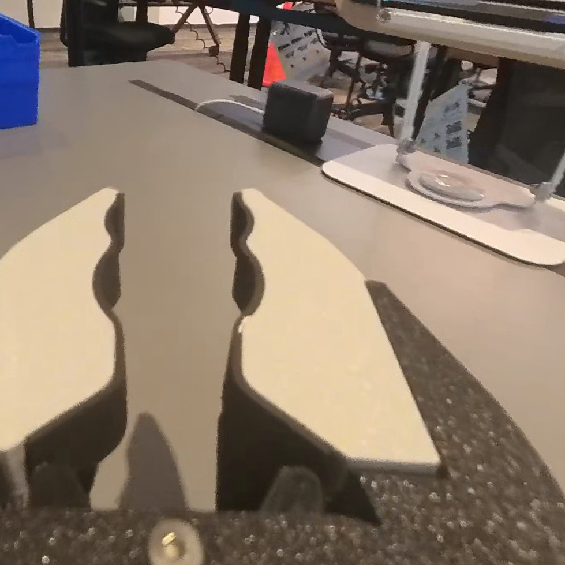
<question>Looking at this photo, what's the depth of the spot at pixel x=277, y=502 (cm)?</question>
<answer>It's 6.2cm away.</answer>
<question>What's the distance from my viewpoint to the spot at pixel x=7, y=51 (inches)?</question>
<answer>16.1in, roughly.</answer>
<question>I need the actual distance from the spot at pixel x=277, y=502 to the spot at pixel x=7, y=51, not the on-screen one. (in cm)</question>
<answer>~52.2cm</answer>
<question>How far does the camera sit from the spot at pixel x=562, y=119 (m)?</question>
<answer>It's 1.031m away.</answer>
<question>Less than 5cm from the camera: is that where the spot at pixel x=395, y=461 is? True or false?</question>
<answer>False</answer>
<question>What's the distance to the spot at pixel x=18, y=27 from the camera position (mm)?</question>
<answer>It's about 466mm away.</answer>
